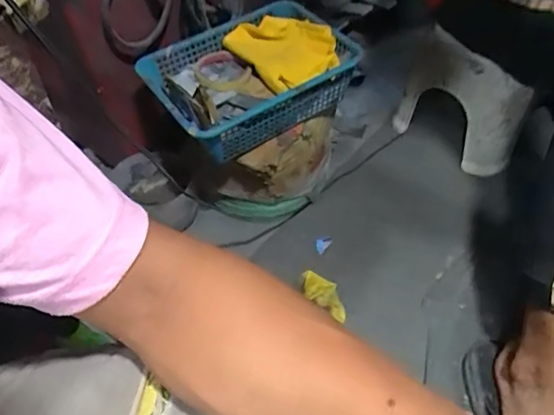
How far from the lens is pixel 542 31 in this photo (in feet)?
2.125

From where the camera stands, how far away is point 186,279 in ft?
0.894

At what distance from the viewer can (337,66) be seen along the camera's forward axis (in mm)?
766

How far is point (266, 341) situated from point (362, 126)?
3.069 feet

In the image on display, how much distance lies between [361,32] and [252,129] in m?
0.672

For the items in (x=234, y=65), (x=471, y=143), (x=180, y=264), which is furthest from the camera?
(x=471, y=143)

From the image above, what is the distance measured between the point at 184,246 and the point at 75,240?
0.063m

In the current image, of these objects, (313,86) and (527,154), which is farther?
(527,154)

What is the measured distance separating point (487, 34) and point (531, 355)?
1.545 ft

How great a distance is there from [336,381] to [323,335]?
24 millimetres

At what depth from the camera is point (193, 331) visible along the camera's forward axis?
0.260m

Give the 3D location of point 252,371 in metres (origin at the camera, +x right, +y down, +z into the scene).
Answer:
(-0.012, 0.081, 0.246)

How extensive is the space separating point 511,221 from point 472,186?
13.7 cm

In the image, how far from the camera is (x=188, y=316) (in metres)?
0.263

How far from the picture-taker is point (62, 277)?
0.807 feet

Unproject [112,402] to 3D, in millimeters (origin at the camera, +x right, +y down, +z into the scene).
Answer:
(-98, 116, 297)

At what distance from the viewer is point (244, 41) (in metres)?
0.866

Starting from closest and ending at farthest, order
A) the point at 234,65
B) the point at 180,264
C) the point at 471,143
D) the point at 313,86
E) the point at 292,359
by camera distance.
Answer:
the point at 292,359
the point at 180,264
the point at 313,86
the point at 234,65
the point at 471,143

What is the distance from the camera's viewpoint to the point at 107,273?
0.847ft

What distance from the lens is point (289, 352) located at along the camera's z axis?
0.803ft

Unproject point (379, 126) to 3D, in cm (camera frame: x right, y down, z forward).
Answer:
(22.6, -17.9, 110.4)

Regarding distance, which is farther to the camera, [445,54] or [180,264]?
[445,54]

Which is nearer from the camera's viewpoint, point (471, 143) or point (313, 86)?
point (313, 86)
